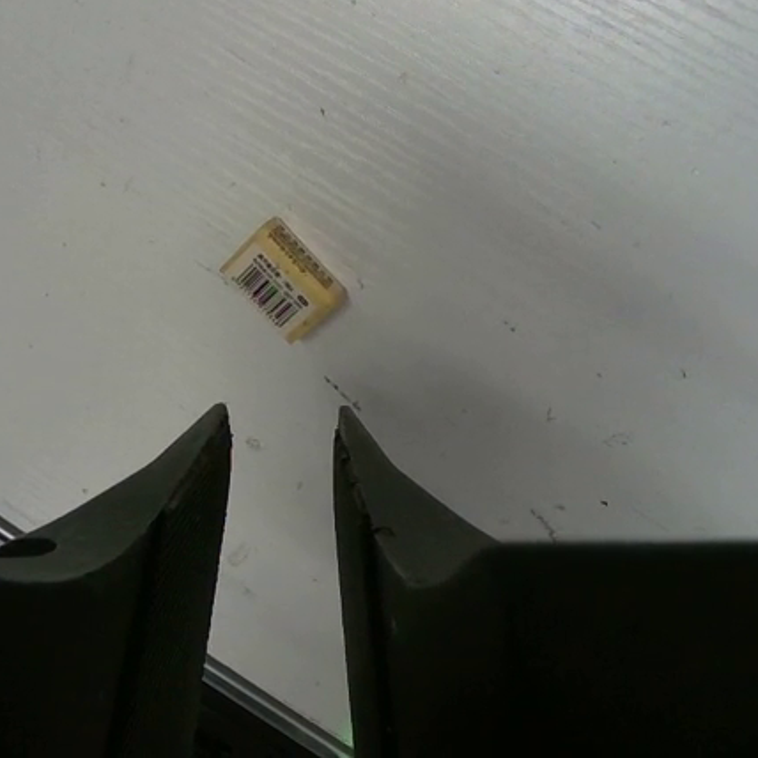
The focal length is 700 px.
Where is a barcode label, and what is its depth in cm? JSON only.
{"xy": [284, 280], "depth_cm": 20.7}
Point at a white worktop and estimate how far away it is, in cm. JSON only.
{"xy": [594, 174], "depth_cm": 18.5}
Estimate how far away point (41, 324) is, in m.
0.254
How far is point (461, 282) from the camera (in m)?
0.205
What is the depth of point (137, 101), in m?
0.212
